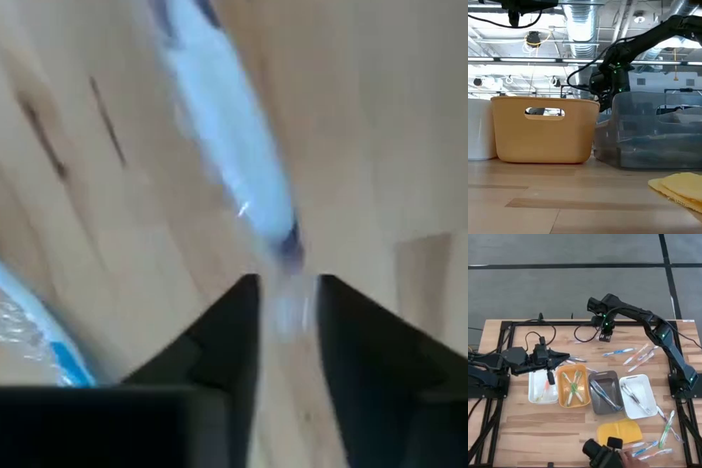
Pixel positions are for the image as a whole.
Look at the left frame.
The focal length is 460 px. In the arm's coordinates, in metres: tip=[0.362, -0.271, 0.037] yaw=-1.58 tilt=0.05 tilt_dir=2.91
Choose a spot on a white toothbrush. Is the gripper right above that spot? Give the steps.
White toothbrush: pixel (216, 114)
Where the gripper would land: (279, 221)
Offset right in the picture: about -0.019 m
Offset up in the picture: about 0.034 m
Picture right, in the arm's axes = (cos(yaw), sin(yaw)) = (cos(-1.58), sin(-1.58)) = (-0.009, -1.000)
Picture up, in the arm's axes = (-sin(yaw), cos(yaw)) = (1.000, -0.009)
Move = offset right * picture right + offset up * picture up = -0.019 * (-0.009, -1.000) + 0.034 * (1.000, -0.009) = (0.034, 0.019) m
Goal = tip + move = (0.362, -0.271) + (0.034, 0.019) = (0.396, -0.252) m
Distance to move = sqrt(0.034^2 + 0.019^2) = 0.039 m
Lined up (within 0.02 m)? 0.039 >= 0.02, so no
